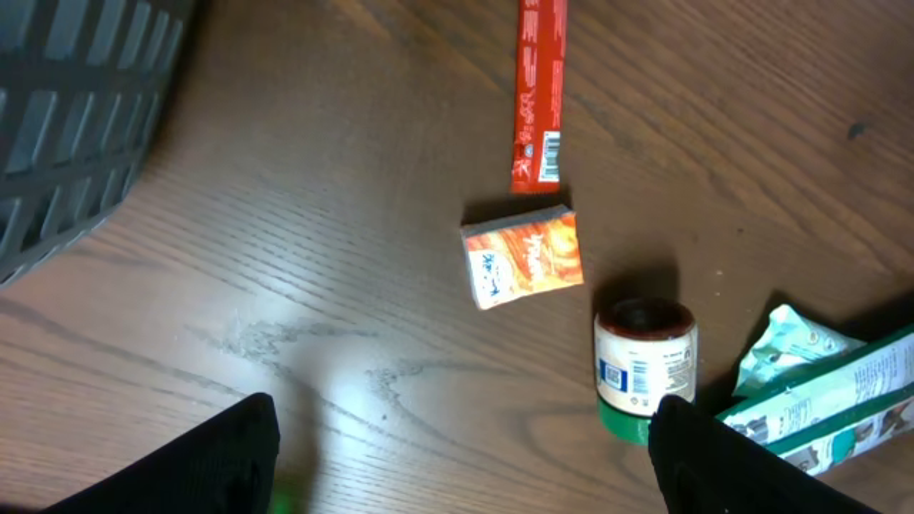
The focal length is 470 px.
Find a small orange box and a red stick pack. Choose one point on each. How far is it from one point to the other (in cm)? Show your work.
Small orange box: at (524, 257), depth ≈ 29.5 cm
Red stick pack: at (539, 87), depth ≈ 28.9 cm
Gap in the image plane ≈ 10.7 cm
Depth gap = 29.5 − 28.9 = 0.6 cm
Straight-line distance = √(gap in the image plane² + depth gap²) = √(10.7² + 0.6²) = 10.7 cm
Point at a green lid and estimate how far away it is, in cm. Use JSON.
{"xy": [623, 423], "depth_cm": 32.1}
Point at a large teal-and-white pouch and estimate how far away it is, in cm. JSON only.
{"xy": [837, 407], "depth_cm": 37.7}
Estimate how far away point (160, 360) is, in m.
0.31
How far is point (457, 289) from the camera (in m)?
0.33
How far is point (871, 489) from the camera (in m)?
0.46
